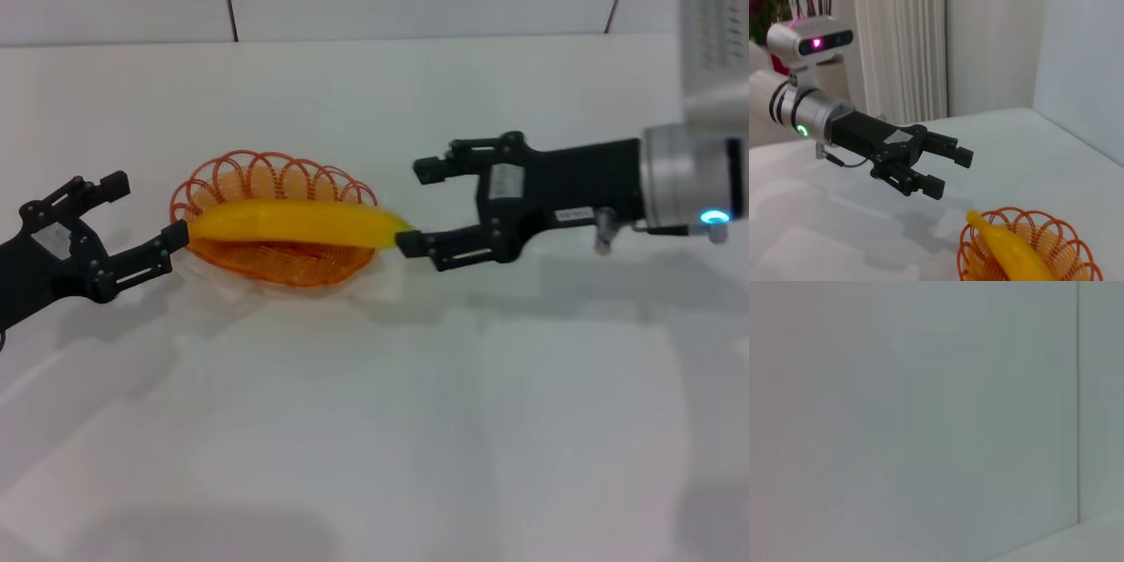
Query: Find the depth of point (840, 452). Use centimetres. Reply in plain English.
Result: 47.3 centimetres or so.
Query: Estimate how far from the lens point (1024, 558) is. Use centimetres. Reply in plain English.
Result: Roughly 60.3 centimetres.
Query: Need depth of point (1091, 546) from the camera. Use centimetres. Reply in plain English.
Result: Its depth is about 62.2 centimetres.
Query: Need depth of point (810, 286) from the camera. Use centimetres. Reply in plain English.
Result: Point (810, 286) sits about 44.2 centimetres away.
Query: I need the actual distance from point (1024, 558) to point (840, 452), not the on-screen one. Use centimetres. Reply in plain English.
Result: Estimated: 23.0 centimetres.
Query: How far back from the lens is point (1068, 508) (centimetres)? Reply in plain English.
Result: 67.2 centimetres, roughly.
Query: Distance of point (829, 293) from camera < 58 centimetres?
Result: yes
